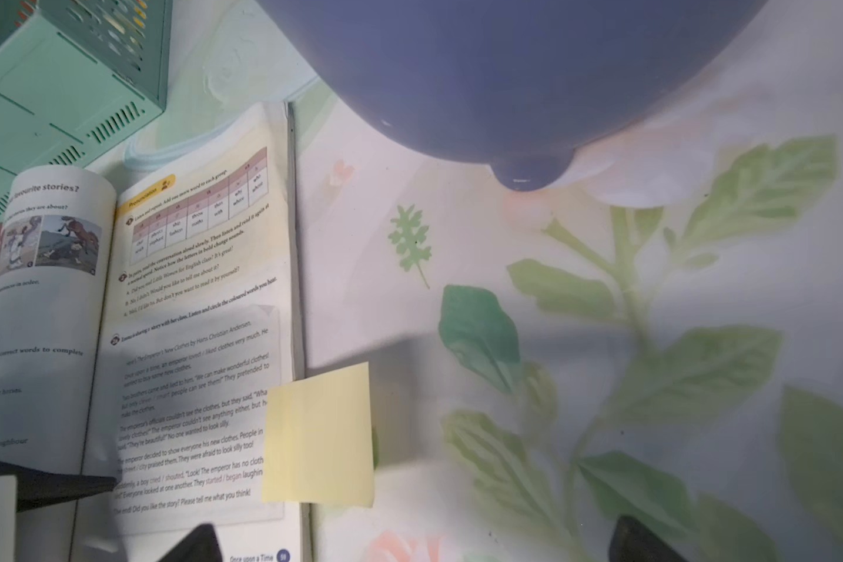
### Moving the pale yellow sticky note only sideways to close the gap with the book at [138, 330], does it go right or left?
left

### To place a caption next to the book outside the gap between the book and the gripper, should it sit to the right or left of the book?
left

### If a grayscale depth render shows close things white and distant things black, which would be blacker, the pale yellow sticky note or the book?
the book

